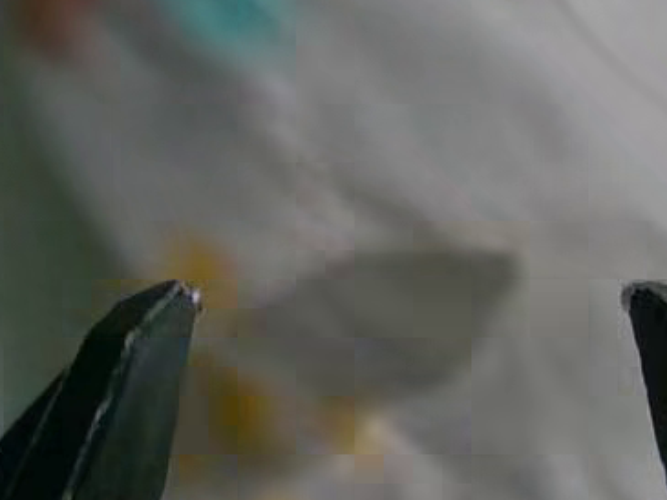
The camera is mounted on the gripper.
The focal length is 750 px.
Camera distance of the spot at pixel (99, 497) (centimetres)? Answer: 8.0 centimetres
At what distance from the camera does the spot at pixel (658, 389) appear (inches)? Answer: 4.2 inches
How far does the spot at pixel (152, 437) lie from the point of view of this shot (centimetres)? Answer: 9.8 centimetres
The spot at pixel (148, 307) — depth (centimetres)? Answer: 10.1 centimetres
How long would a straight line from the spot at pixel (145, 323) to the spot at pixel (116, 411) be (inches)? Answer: 0.6 inches
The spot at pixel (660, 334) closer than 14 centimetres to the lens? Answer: yes
